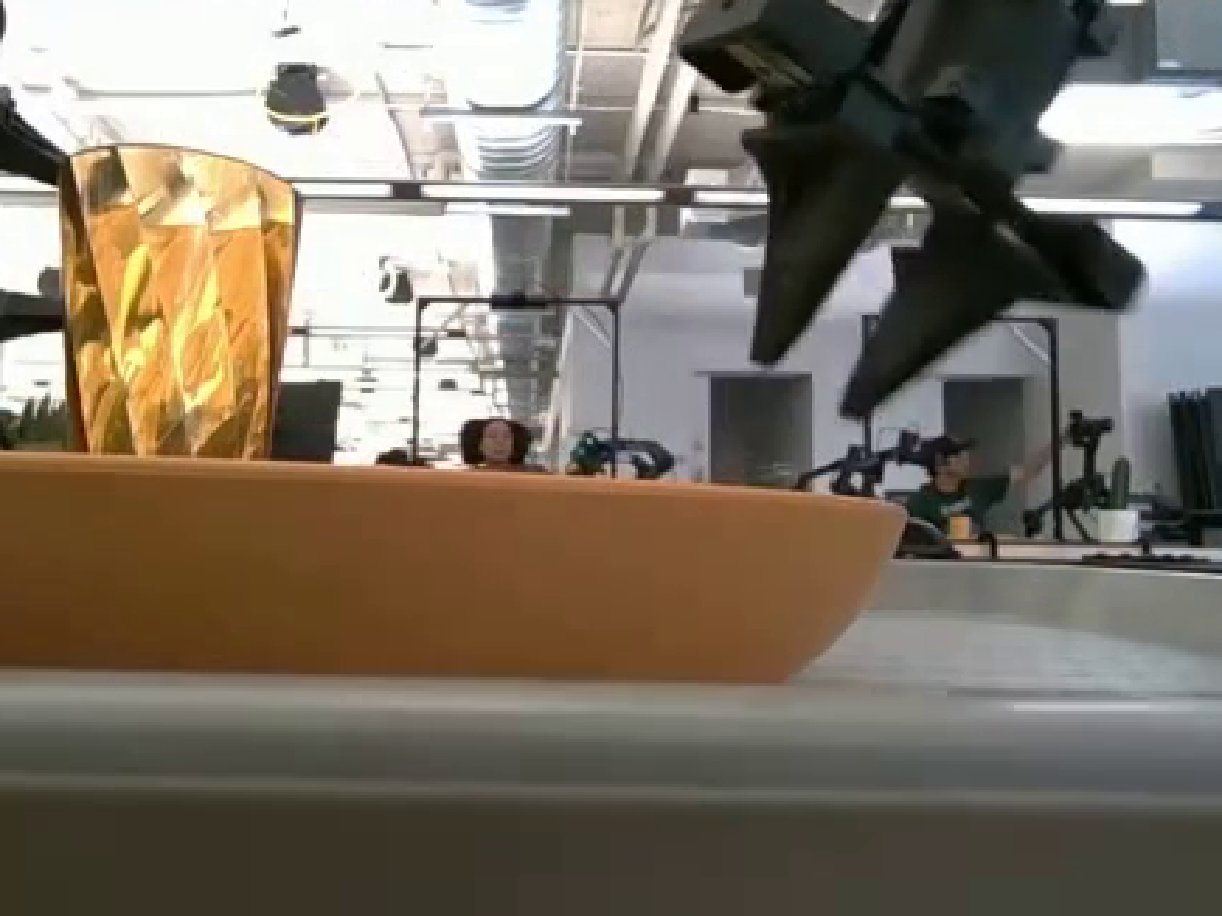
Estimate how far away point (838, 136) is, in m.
0.264
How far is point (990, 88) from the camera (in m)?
0.277
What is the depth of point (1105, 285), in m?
0.309
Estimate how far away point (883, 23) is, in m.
0.318
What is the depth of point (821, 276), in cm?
28.7
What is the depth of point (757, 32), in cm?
24.9
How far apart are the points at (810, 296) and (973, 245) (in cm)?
7.6
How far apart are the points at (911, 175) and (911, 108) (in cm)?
2.5
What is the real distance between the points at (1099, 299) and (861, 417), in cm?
8.8
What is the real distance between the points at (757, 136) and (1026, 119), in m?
0.082
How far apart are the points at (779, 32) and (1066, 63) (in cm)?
10.9
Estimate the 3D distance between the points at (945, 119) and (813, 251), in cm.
6.9
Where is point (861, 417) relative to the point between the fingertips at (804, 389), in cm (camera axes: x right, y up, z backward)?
2.1, -1.0, -0.3
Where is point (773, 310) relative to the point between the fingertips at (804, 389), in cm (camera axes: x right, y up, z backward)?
-1.6, 2.5, 1.8
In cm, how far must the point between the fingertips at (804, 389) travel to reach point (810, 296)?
3.8
